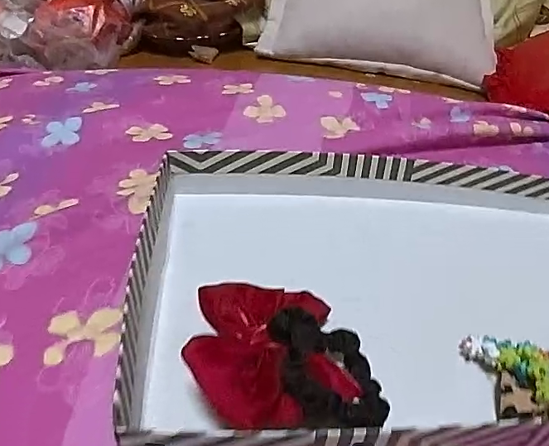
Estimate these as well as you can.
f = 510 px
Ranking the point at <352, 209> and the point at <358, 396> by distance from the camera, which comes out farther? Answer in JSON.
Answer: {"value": "point at <352, 209>"}
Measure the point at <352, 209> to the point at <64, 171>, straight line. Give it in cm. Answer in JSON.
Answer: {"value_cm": 24.0}
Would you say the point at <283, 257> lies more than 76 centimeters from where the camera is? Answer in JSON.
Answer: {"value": false}
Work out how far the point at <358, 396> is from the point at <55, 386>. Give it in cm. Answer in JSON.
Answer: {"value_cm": 14.9}
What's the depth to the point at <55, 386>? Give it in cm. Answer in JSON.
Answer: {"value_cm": 22.9}
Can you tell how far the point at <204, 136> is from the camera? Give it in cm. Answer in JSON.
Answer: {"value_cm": 46.7}
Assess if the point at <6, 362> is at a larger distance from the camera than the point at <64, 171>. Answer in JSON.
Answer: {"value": false}
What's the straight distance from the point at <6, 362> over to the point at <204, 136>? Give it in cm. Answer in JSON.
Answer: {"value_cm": 28.6}
